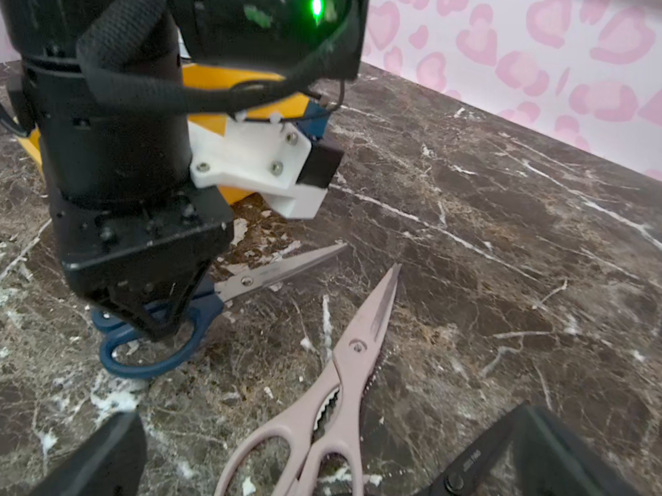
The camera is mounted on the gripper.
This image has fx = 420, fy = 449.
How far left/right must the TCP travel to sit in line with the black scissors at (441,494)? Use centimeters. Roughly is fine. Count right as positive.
+6
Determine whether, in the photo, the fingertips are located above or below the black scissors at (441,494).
above
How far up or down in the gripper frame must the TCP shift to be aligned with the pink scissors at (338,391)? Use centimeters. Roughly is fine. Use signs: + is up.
-11
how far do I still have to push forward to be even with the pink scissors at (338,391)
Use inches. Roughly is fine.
4
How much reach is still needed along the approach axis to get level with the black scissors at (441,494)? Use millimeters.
62
